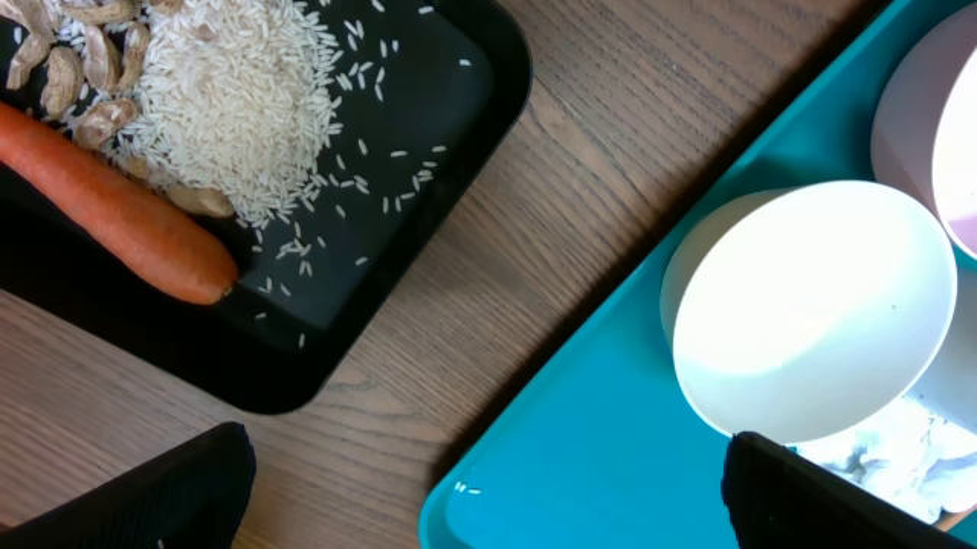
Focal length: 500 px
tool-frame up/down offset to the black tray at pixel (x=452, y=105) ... 4.4 cm up
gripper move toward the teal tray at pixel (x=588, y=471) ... 5.6 cm right, 15.2 cm down, 13.3 cm forward
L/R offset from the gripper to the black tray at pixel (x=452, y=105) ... 1.5 cm left
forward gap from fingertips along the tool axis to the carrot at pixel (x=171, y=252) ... 11.1 cm
